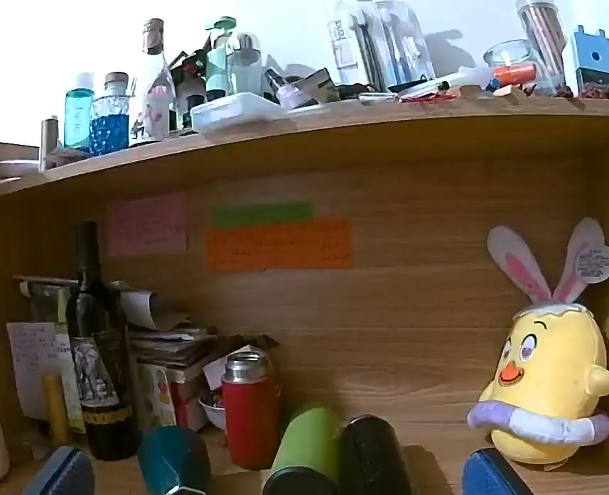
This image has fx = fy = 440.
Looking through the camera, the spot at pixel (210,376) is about 55 cm away.
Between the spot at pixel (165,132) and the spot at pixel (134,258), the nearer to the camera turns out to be the spot at pixel (165,132).
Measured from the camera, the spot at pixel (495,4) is 53 cm away.
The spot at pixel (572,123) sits 32 cm from the camera.
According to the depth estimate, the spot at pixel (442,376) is 55 cm from the camera.
